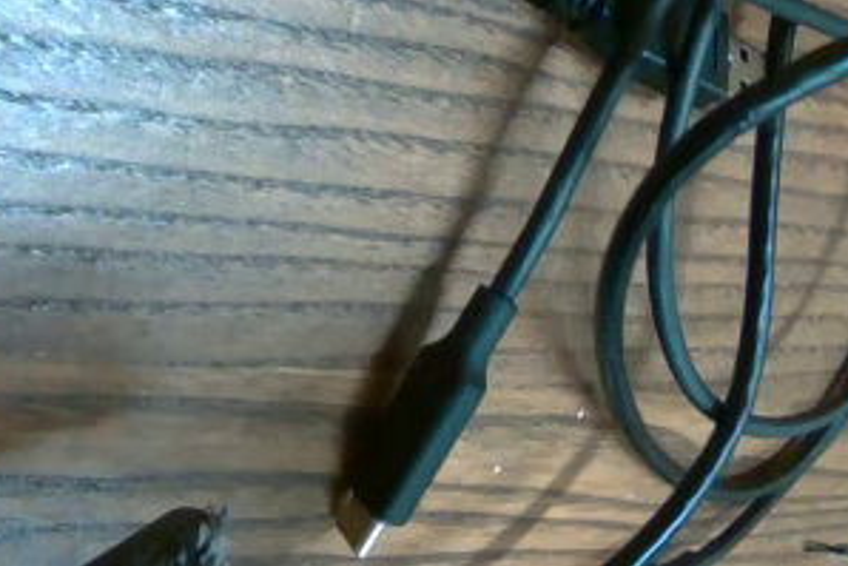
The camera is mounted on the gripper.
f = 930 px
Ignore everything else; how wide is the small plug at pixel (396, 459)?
11 millimetres.
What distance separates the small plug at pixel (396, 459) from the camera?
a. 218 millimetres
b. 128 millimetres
b. 128 millimetres
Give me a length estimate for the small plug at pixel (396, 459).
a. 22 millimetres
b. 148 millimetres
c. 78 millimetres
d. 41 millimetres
d. 41 millimetres
